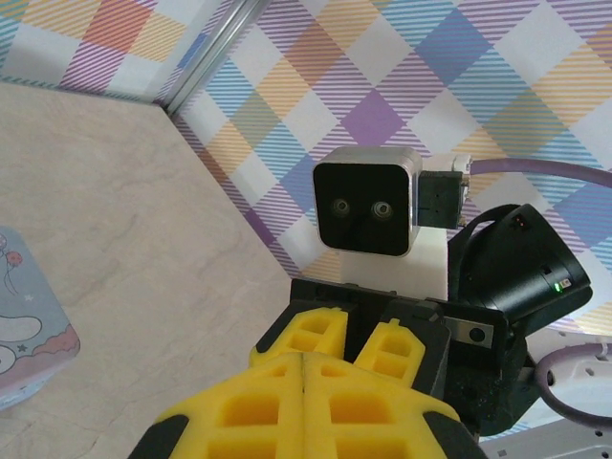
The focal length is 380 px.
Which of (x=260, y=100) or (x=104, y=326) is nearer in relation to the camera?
(x=104, y=326)

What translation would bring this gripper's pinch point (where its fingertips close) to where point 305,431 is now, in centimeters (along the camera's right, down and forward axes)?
(0.0, -0.4, -3.4)

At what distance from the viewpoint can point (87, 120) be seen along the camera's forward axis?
59.1 centimetres

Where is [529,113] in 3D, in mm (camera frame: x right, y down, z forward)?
(371, -190, 603)

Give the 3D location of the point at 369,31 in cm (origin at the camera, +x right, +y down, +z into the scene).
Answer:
(12.4, -35.8, 66.8)

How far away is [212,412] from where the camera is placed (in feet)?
0.211

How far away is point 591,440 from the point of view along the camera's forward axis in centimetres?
35.2

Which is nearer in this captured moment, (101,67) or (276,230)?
(101,67)

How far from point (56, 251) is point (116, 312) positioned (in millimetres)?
94

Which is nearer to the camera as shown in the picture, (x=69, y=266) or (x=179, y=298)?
(x=69, y=266)

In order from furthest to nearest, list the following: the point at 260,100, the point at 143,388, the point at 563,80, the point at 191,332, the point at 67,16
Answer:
1. the point at 260,100
2. the point at 563,80
3. the point at 67,16
4. the point at 191,332
5. the point at 143,388

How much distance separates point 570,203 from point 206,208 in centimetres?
61.5

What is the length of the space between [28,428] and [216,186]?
51.2cm

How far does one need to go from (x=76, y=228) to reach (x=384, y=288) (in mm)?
418

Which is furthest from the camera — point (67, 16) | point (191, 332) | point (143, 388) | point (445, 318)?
point (67, 16)

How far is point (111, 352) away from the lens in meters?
0.389

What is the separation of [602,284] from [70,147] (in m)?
0.857

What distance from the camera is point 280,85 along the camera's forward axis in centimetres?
75.2

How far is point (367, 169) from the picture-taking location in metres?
0.149

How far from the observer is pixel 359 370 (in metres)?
0.079

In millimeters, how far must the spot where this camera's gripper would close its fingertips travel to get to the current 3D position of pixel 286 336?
47

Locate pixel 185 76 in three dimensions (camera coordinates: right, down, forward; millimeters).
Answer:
(-244, -328, 796)

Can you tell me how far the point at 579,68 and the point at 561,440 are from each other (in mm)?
526

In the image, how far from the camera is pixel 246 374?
0.254ft

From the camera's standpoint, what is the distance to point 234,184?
0.834 meters

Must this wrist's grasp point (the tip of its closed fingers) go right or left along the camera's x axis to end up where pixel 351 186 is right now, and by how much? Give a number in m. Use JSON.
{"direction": "right", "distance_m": 0.020}

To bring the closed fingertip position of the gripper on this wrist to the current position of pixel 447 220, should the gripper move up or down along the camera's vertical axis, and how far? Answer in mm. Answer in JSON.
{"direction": "up", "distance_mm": 39}
